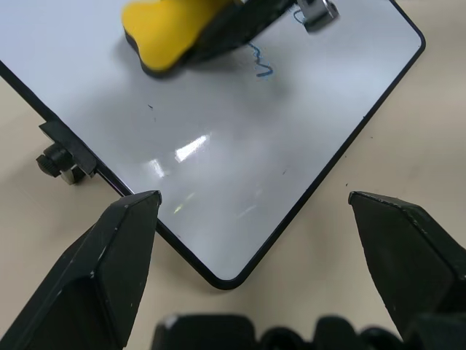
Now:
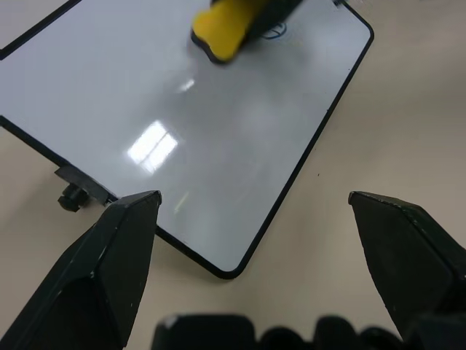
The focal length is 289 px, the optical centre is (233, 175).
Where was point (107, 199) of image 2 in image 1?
[95, 168]
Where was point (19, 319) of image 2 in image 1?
on the gripper
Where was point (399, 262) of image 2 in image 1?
on the gripper
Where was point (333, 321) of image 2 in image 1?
on the gripper
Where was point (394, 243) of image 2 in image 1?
on the gripper
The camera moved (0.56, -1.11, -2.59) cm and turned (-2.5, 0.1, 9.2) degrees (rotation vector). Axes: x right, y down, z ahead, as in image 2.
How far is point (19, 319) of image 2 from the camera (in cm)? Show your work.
In image 1: it moves with the camera, so can't triangulate
Depth ≈ 5.4 cm
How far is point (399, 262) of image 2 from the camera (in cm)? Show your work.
In image 1: it moves with the camera, so can't triangulate
Depth ≈ 7.5 cm
